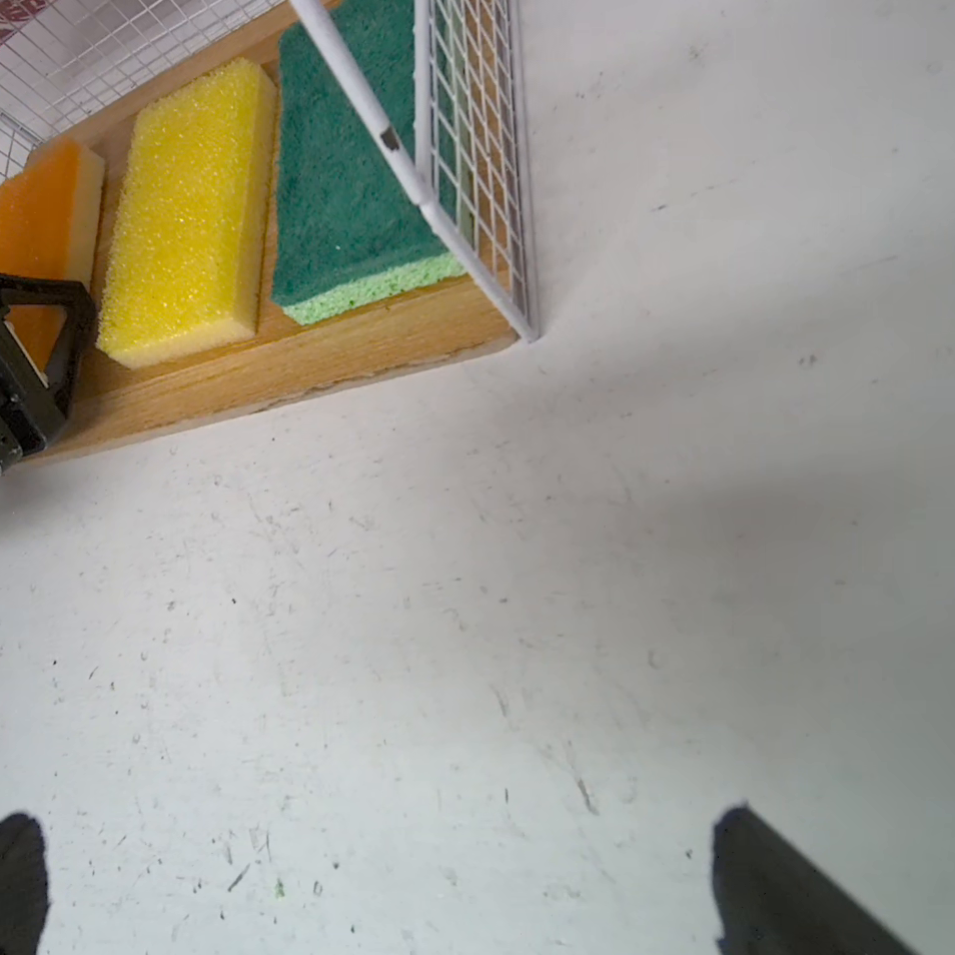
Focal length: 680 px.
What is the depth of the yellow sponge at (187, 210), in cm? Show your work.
Real size ~ 12.0 cm
Edge pixels: (174, 357), (200, 78)
Size in pixels = sqrt((200 - 174)**2 + (357 - 78)**2) = 280 px
Depth = focal length * real size / size in pixels = 680 * 12.0 / 280 = 29.1 cm
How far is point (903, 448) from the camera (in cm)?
16.4
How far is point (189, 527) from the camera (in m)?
0.276
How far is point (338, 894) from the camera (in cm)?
20.7
